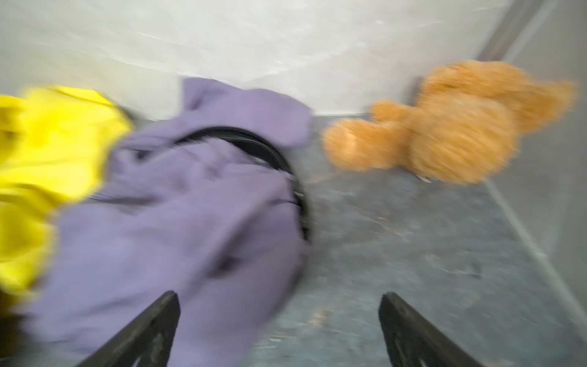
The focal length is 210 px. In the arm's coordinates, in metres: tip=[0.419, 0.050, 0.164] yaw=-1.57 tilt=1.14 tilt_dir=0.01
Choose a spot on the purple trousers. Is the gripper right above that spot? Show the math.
Purple trousers: pixel (178, 222)
Spot straight below the gripper: (286, 334)
Offset right in the picture ≈ -0.099 m
Offset up in the picture ≈ 0.071 m
Picture right, in the arm's axes = (cos(yaw), sin(yaw)) = (cos(-1.57), sin(-1.57)) = (0.001, -1.000)
Picture up, in the arm's axes = (-sin(yaw), cos(yaw)) = (1.000, 0.001)
Move = offset right × picture right + offset up × picture up = -0.099 × (0.001, -1.000) + 0.071 × (1.000, 0.001) = (0.071, 0.099) m
Target = tip + move = (0.419, 0.050) + (0.071, 0.099) = (0.490, 0.149) m
Distance to move = √(0.071² + 0.099²) = 0.122 m
Lined up (within 0.02 m)? 0.122 ≥ 0.02, so no
